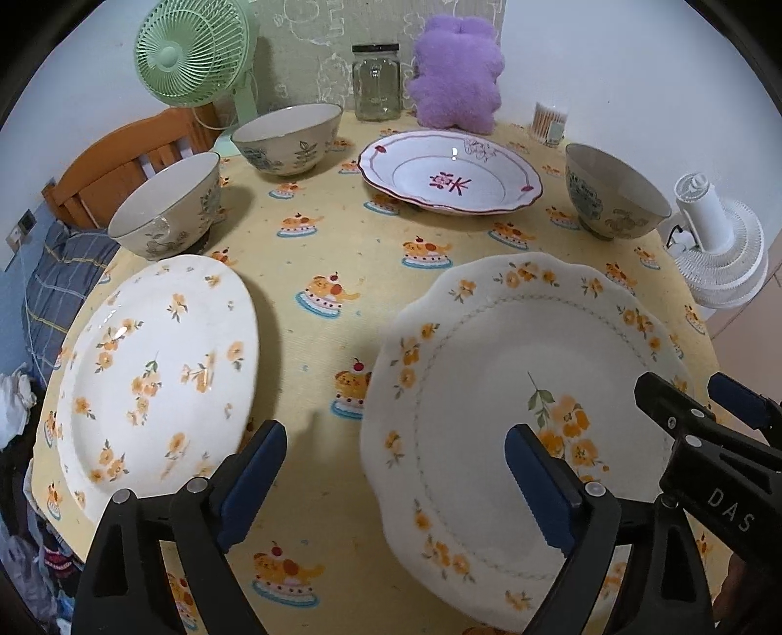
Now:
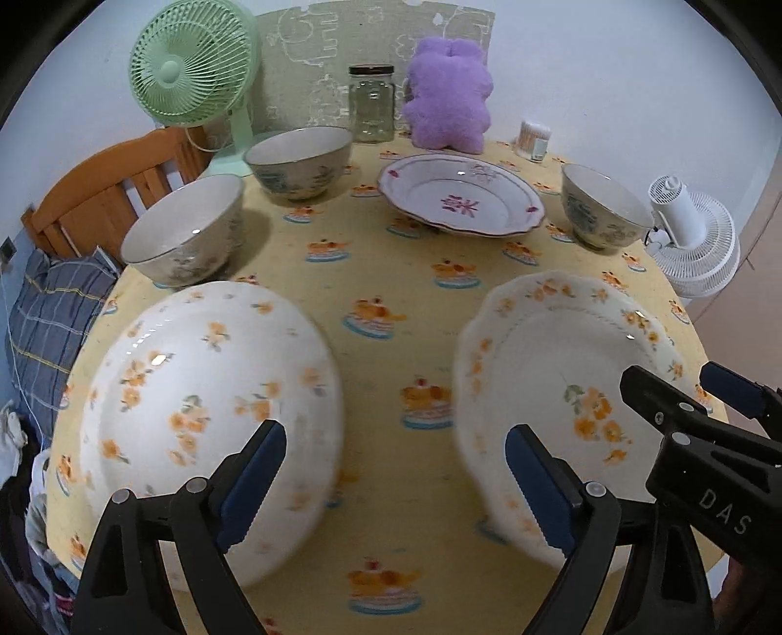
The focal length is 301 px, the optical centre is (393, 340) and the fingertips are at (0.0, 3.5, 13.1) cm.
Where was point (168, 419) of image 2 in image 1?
[131, 382]
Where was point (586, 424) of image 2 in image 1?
[552, 439]
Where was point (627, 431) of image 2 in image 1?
[604, 454]
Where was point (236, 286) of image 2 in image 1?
[197, 260]
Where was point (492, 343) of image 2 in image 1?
[437, 330]
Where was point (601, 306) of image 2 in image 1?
[592, 300]
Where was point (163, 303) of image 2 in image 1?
[139, 274]
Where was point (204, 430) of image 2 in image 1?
[155, 394]
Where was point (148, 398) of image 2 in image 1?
[118, 361]
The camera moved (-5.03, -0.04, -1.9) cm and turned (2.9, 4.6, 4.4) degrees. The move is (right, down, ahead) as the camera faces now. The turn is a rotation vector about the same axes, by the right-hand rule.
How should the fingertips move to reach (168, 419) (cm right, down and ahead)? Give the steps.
Same point in image 1: (131, 382)
Lens distortion: too large to triangulate
Depth: about 16.1 cm
Right of the camera: about -15.7 cm
Down from the camera: about 5.5 cm
From the fingertips = (right, down, depth) - fingertips = (-15.7, 5.5, 16.1) - (0.0, 3.5, 13.1) = (-15.7, 2.0, 3.0) cm
Between the fingers? no
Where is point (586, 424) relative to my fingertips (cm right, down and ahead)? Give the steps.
Same point in image 1: (552, 439)
Lens distortion: too large to triangulate
Depth: about 16.9 cm
Right of the camera: about 13.1 cm
Down from the camera: about 5.7 cm
From the fingertips = (right, down, depth) - fingertips = (13.1, 5.7, 16.9) - (0.0, 3.5, 13.1) = (13.1, 2.2, 3.8) cm
Between the fingers? no
